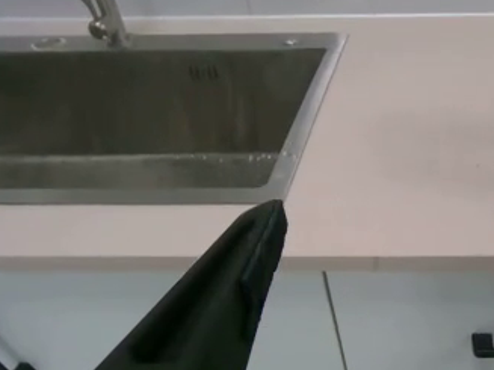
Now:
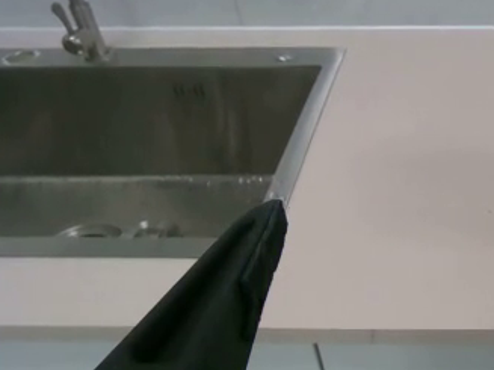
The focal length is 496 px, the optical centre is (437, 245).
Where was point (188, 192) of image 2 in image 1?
[201, 168]
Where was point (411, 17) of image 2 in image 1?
[408, 6]
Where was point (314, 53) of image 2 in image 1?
[319, 37]
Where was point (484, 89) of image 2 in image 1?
[474, 67]
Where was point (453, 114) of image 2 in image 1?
[446, 88]
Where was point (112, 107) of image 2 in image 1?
[132, 89]
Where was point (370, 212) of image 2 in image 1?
[372, 166]
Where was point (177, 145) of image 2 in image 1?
[191, 125]
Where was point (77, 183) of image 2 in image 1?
[98, 161]
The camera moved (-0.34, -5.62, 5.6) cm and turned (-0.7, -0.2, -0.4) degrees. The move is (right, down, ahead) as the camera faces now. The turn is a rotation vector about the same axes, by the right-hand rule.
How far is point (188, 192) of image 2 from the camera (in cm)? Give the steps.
Same point in image 1: (201, 168)
Lens distortion: small
Without the rotation = (201, 168) rotated by (0.7, 0.2, 0.4) degrees = (203, 160)
Parallax in y = 160 - 192 = -32 px
Pixels from centre = 160 - 245 = -85 px
Depth = (focal length * move down - pixels from centre * move ahead) / parallax = (496 * (-5.62) - (-85) * 5.6) / (-32) = (-2787.52 - (-476)) / (-32) = -2311.52 / (-32) = 72.2 cm
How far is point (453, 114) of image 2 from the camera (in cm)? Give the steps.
Same point in image 1: (446, 88)
Lens distortion: small
Without the rotation = (446, 88) rotated by (0.7, 0.2, 0.4) degrees = (449, 81)
Parallax in y = 81 - 114 = -33 px
Pixels from centre = 81 - 245 = -164 px
Depth = (focal length * move down - pixels from centre * move ahead) / parallax = (496 * (-5.62) - (-164) * 5.6) / (-33) = (-2787.52 - (-918.4)) / (-33) = -1869.12 / (-33) = 56.6 cm
